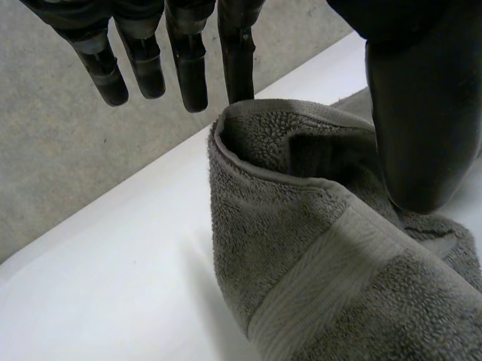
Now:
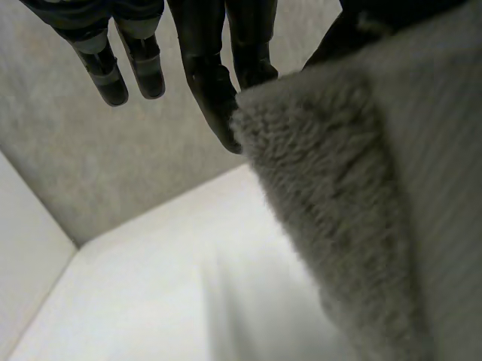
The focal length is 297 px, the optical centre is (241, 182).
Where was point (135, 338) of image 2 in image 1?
[62, 341]
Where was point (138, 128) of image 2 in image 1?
[43, 126]
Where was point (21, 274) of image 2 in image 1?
out of view
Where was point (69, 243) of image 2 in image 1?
out of view
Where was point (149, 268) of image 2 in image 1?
[75, 269]
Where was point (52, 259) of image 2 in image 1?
out of view
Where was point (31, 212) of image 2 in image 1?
out of view
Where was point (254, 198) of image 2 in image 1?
[180, 181]
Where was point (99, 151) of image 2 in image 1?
[0, 157]
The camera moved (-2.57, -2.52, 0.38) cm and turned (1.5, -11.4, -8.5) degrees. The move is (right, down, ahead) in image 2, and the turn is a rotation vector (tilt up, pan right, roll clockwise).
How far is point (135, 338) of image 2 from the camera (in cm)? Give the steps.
Match in image 1: (62, 341)
Lens distortion: small
Corrected for the turn = (62, 341) rotated by (-1.5, 11.4, 8.5) degrees = (114, 313)
Disparity in y = 313 - 338 = -25 px
Pixels from centre = 313 - 182 = 131 px
Depth = (focal length · move down - pixels from centre · move ahead) / disparity = (297 · (-2.52) - 131 · 0.38) / (-25) = (-748.44 - 49.78) / (-25) = -798.22 / (-25) = 31.9 cm
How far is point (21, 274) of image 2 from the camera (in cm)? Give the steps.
Match in image 1: out of view, so can't triangulate
Depth ≈ 52.7 cm
